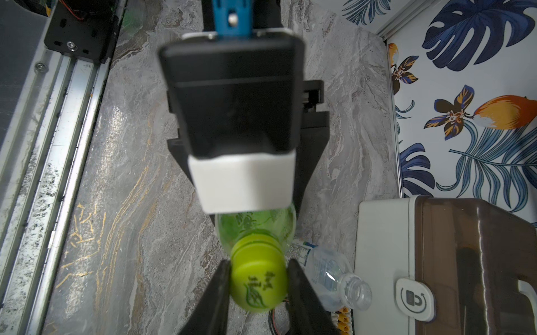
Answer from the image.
**Question:** pointing line of jaws within 4 cm of the green bottle
**Answer:** Yep.

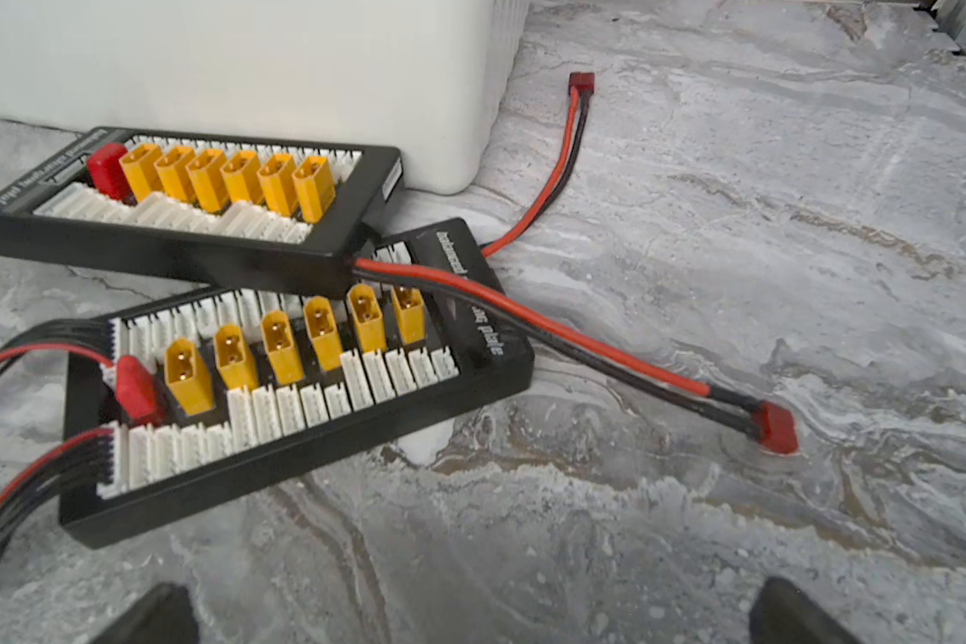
**Question:** pointing line of jaws within 1 cm of the black connector board near <429, 379>
**Answer:** Nope.

